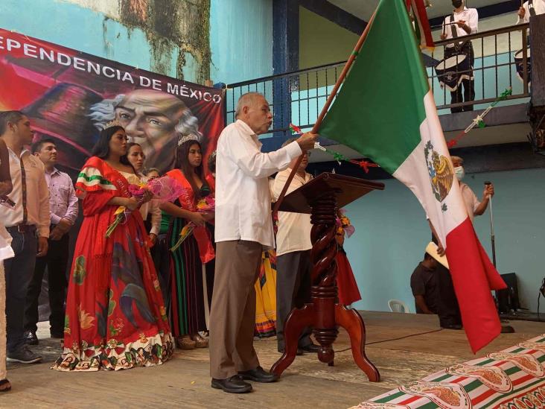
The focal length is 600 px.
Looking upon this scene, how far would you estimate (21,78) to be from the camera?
4.76m

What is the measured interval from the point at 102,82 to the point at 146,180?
1467mm

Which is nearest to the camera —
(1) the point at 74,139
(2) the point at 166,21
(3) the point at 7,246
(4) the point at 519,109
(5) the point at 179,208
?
(3) the point at 7,246

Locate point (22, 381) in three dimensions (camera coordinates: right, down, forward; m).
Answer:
(-1.34, 0.95, 3.20)

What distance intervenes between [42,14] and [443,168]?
6046 millimetres

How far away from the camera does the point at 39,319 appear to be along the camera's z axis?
17.2 ft

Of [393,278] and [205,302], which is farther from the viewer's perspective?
[393,278]

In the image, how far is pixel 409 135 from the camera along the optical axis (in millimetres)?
2672

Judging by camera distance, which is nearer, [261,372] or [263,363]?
[261,372]

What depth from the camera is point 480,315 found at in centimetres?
217

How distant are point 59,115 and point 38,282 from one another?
4.66 feet

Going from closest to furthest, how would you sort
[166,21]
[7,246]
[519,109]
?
[7,246]
[519,109]
[166,21]

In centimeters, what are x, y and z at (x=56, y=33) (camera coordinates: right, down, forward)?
(-260, -206, 719)

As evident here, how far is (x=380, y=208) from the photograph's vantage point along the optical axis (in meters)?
9.84

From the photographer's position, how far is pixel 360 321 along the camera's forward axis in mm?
2980

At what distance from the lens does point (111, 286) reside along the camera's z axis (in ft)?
12.1

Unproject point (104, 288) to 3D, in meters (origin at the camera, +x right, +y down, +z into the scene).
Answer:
(-1.04, 0.52, 3.69)

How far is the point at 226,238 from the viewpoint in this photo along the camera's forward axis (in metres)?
2.89

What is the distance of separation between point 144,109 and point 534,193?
574 centimetres

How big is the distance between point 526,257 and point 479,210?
11.8 feet

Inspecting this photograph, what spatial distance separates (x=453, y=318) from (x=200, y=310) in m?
2.34

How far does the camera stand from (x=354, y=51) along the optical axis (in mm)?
2807

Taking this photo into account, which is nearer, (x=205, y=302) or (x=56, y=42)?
(x=205, y=302)
